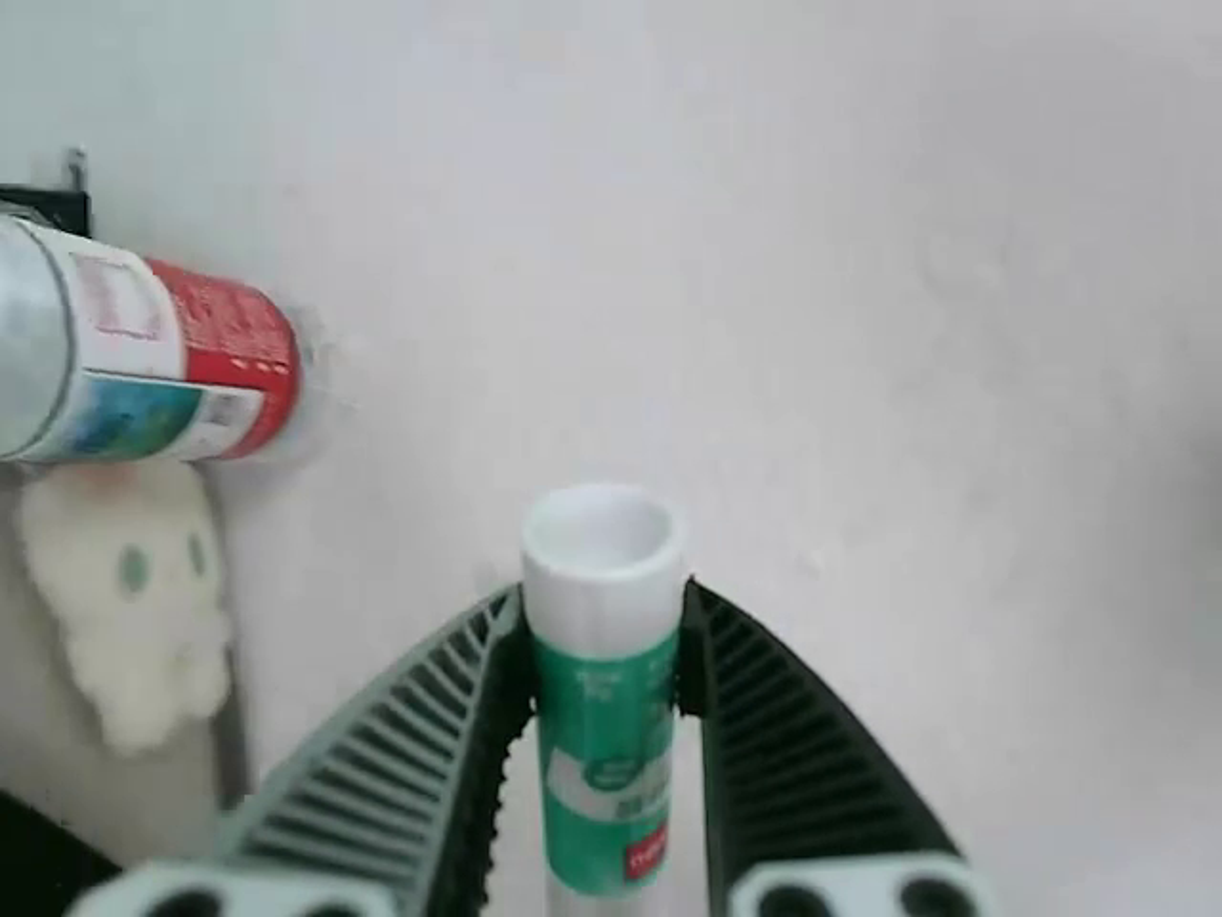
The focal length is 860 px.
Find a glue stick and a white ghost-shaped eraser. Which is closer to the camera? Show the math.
Glue stick: pixel (579, 606), depth ≈ 10.9 cm
White ghost-shaped eraser: pixel (121, 543), depth ≈ 31.0 cm
Compare the depths: 10.9 < 31.0
Closer: glue stick
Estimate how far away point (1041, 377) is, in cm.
26.4
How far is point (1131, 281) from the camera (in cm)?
25.8
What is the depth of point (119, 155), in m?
0.356
